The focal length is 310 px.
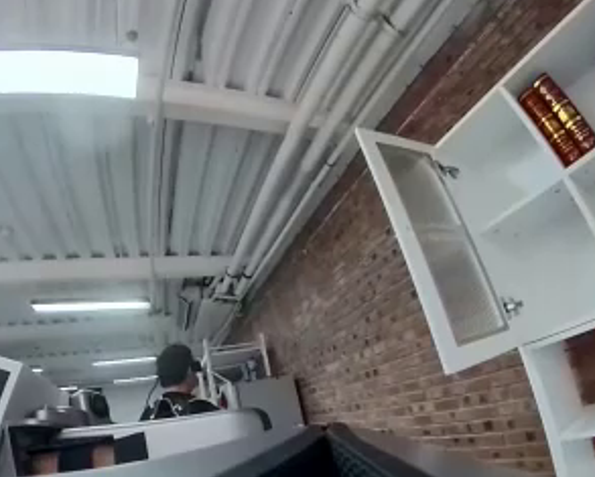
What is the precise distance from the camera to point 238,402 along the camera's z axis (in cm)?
216.9

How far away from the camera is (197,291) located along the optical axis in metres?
3.761

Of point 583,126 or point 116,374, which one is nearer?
point 583,126

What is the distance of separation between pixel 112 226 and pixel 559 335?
3008 mm

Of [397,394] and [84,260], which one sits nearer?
[397,394]

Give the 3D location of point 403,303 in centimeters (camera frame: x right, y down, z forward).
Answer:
(51.9, 31.6, 142.5)

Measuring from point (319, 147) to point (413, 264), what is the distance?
4.000 feet

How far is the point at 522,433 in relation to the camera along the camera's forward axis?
0.792 metres

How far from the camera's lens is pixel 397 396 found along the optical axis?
4.616 feet

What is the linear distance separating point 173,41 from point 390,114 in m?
1.121

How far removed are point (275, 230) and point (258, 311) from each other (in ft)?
4.612

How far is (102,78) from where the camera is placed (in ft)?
3.662

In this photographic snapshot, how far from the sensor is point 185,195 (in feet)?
8.017

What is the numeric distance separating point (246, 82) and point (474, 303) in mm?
1661

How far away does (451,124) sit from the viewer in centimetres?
119.5

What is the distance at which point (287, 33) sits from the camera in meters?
1.471

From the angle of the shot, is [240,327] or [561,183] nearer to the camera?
[561,183]

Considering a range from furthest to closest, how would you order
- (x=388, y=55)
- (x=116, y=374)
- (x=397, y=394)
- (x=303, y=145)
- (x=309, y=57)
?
1. (x=116, y=374)
2. (x=303, y=145)
3. (x=309, y=57)
4. (x=397, y=394)
5. (x=388, y=55)

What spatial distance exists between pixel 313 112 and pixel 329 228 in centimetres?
83.5

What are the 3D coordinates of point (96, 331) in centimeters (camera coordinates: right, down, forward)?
(-288.9, 124.2, 389.1)

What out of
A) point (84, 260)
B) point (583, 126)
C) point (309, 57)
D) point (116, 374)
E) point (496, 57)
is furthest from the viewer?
point (116, 374)

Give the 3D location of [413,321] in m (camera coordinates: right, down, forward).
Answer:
(0.549, 0.391, 1.350)

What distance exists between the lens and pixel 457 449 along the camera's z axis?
1027mm
